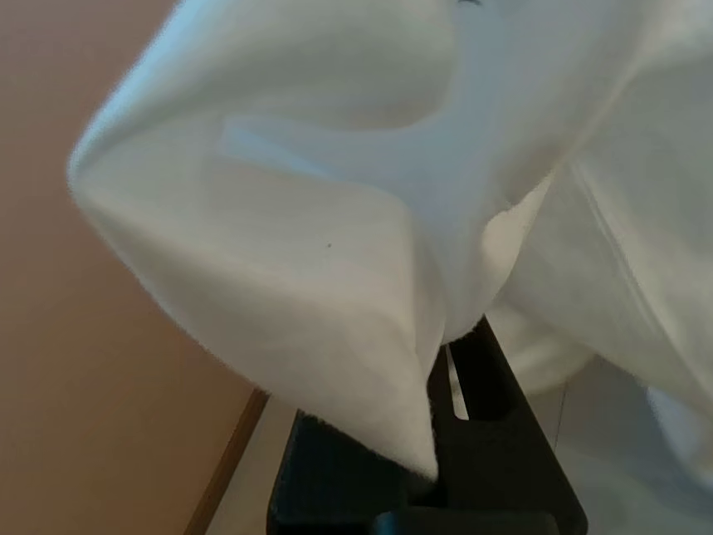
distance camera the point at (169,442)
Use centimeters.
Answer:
~88.0 centimeters
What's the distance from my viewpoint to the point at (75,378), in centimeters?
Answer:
~73.4 centimeters
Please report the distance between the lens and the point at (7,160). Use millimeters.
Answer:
~646 millimeters
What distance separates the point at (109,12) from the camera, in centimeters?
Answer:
~74.9 centimeters
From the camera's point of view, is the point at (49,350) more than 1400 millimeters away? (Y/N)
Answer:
N
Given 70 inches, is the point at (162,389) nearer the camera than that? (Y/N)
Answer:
Y
